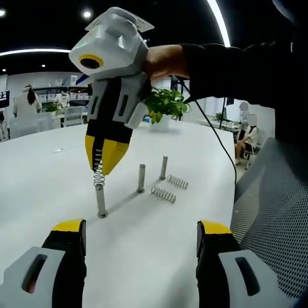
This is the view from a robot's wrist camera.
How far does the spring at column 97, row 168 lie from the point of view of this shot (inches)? 6.6 inches
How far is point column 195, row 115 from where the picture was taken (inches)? 191.2 inches
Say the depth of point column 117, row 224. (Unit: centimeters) 18.0 centimeters
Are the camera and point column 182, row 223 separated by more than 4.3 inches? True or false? True
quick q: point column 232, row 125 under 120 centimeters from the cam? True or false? False
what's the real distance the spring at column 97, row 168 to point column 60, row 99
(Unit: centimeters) 424.8 centimeters
